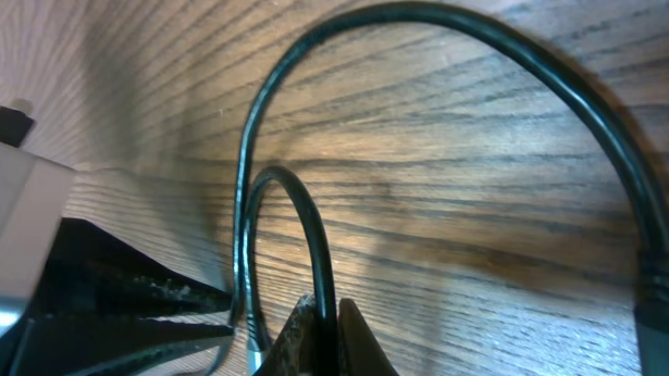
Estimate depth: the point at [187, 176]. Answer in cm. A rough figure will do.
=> 18
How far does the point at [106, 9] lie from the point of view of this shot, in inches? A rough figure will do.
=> 7
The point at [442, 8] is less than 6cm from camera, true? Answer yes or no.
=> no
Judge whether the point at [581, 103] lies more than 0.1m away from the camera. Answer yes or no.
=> no
